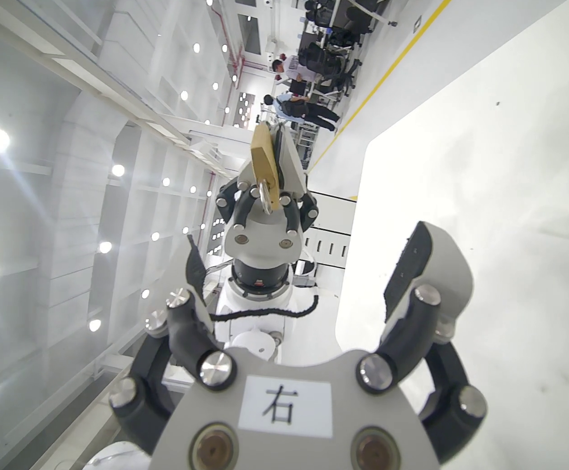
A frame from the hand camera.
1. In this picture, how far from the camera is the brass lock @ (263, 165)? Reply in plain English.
Somewhere near 16 centimetres.
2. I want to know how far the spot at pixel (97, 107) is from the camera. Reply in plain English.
Maybe 329 centimetres.
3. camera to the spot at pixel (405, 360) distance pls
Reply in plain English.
7 centimetres or so.
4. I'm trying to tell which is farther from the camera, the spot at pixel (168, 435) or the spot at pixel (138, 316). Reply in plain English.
The spot at pixel (138, 316), by depth.
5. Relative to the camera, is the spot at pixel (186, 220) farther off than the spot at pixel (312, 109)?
Yes.
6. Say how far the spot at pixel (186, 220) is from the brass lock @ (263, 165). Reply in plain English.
It comes to 749 centimetres.
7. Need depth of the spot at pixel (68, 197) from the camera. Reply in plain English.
Looks like 325 centimetres.
